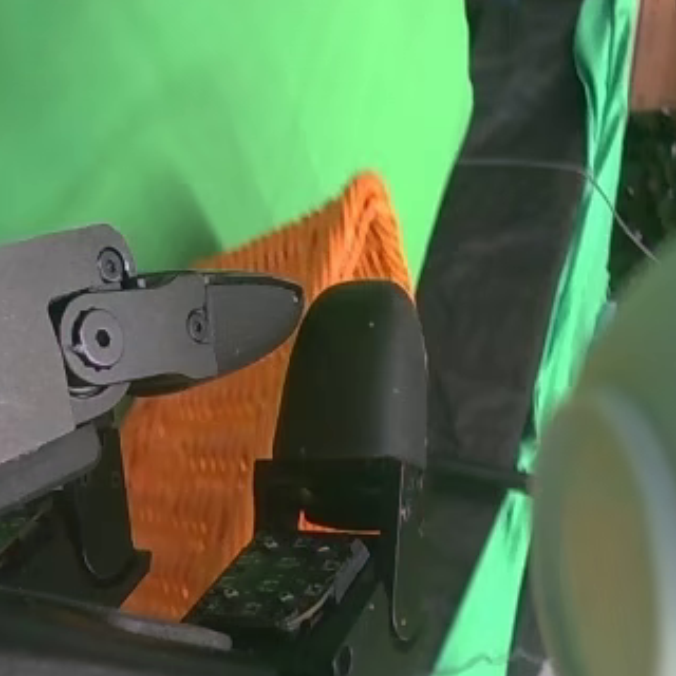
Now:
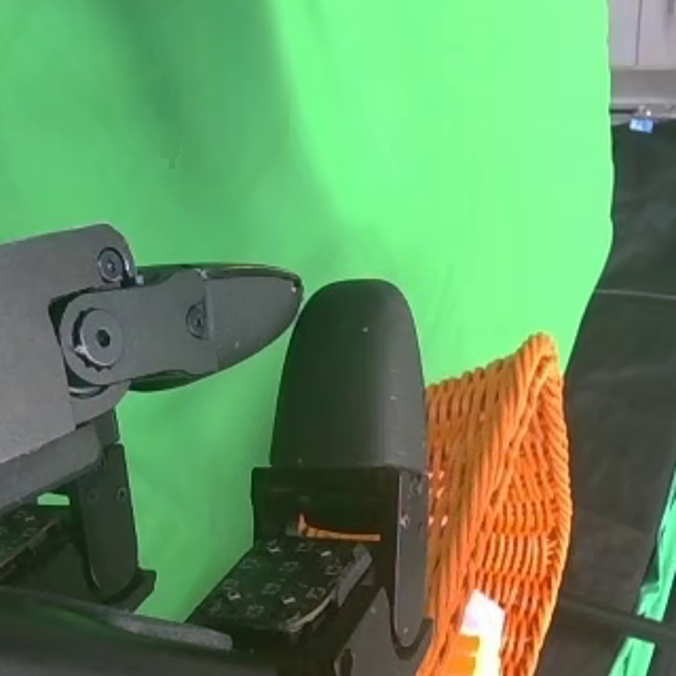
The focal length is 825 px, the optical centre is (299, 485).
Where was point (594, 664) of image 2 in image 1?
[478, 518]
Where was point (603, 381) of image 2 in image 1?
[475, 251]
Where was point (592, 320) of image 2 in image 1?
[461, 190]
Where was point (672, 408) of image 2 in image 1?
[543, 273]
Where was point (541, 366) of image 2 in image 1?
[369, 202]
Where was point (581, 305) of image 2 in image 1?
[446, 170]
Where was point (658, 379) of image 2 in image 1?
[529, 245]
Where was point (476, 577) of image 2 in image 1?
hidden
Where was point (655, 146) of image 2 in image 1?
[522, 11]
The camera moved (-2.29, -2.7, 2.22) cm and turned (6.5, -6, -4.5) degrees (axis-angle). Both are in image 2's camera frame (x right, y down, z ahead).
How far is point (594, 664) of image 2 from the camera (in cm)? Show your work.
Same point in image 1: (478, 518)
Lens distortion: small
Corrected for the turn = (478, 518) rotated by (-6.5, 6, 4.5) degrees = (567, 633)
Shift in y = 633 − 664 = -31 px
Pixels from centre = 633 − 485 = 148 px
Depth = (focal length × move down − pixels from centre × move ahead) ÷ shift = (825 × (-2.7) − 148 × 2.22) ÷ (-31) = (-2227.5 − 328.56) ÷ (-31) = -2556.06 ÷ (-31) = 82.5 cm
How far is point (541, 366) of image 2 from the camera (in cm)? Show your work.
Same point in image 1: (369, 202)
Lens distortion: small
Corrected for the turn = (369, 202) rotated by (-6.5, 6, 4.5) degrees = (472, 309)
Shift in x = 472 − 541 = -69 px
Pixels from centre = 472 − 299 = 173 px
Depth = (focal length × move right − pixels from centre × move ahead) ÷ shift = (825 × (-2.29) − 173 × 2.22) ÷ (-69) = (-1889.25 − 384.06) ÷ (-69) = -2273.31 ÷ (-69) = 32.9 cm
